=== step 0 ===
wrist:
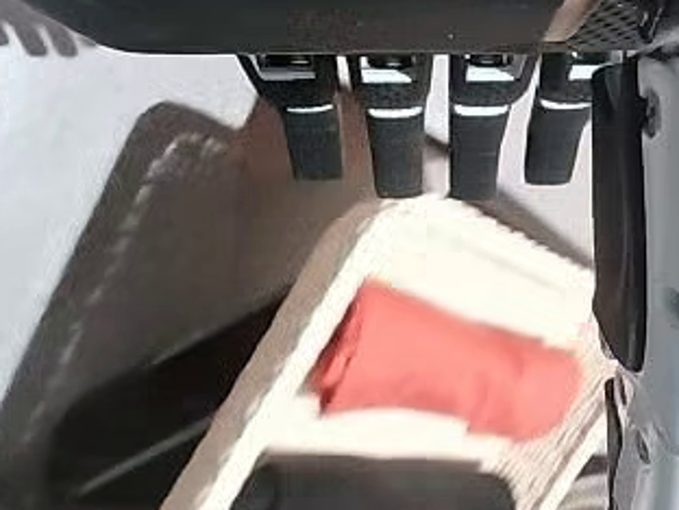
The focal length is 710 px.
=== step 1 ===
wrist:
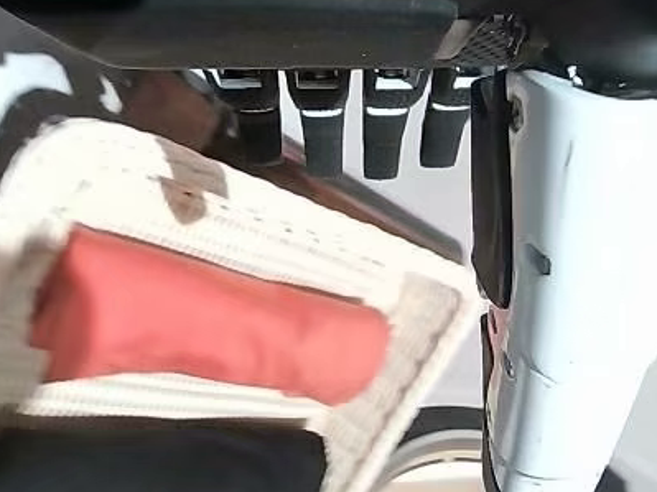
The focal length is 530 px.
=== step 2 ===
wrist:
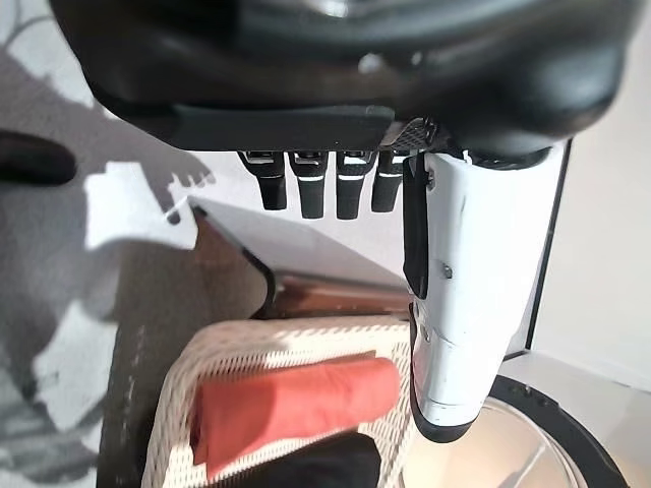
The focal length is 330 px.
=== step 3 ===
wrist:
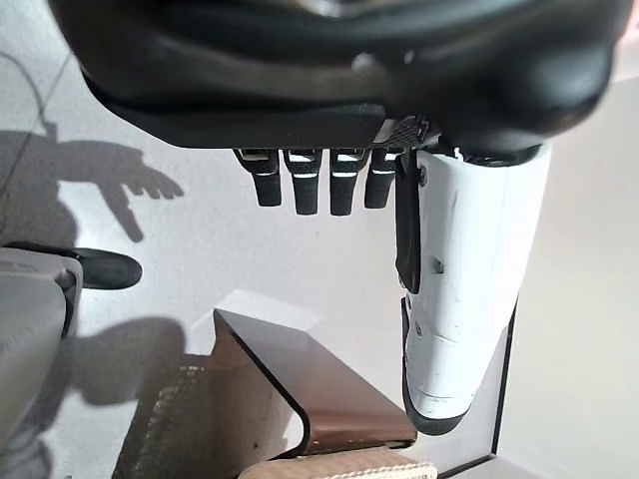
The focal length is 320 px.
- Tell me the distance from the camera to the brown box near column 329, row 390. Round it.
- About 0.49 m.
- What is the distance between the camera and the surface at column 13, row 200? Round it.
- That's 0.44 m.
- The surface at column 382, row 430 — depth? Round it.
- Roughly 0.47 m.
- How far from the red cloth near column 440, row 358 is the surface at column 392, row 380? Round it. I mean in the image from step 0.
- approx 0.03 m
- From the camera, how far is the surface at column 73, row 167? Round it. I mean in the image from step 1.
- It's 0.23 m away.
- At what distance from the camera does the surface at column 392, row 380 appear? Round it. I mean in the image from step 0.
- 0.38 m or so.
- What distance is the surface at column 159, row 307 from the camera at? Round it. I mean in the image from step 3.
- Approximately 0.57 m.
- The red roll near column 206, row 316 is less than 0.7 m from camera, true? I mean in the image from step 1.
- yes
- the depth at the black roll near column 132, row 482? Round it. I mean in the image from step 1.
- It's roughly 0.32 m from the lens.
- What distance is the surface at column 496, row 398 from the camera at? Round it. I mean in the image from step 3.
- 1.60 m from the camera.
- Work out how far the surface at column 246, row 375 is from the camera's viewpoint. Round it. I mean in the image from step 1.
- The camera is 0.33 m from the surface at column 246, row 375.
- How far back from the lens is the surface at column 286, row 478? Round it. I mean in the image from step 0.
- About 0.38 m.
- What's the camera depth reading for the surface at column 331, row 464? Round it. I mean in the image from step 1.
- Its depth is about 0.43 m.
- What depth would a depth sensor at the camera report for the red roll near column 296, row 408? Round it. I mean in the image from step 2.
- It's about 0.29 m away.
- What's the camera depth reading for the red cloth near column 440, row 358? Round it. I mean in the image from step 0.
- I'd say 0.39 m.
